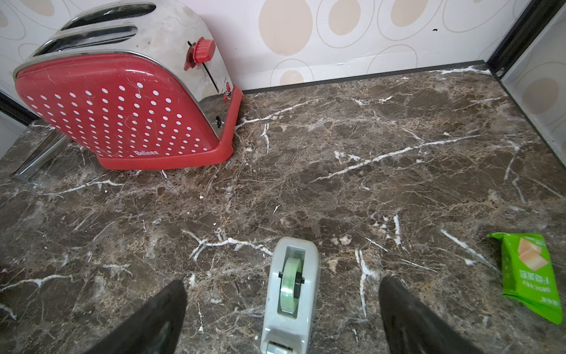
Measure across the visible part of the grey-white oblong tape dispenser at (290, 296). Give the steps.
Actual size ≈ 5.4 cm
Endpoints: (267, 294), (316, 300)
Apparent size = √((316 − 267)² + (300 − 294)²) = 49 px
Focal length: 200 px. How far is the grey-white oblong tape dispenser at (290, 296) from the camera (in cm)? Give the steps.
Distance = focal length × actual size / apparent size = 200 × 5.4 / 49 = 22.0 cm
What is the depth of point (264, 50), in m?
0.428
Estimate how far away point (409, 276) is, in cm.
24.3
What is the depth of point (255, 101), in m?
0.442
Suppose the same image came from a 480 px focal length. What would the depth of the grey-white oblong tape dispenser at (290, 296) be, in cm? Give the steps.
Distance = focal length × actual size / apparent size = 480 × 5.4 / 49 = 52.9 cm
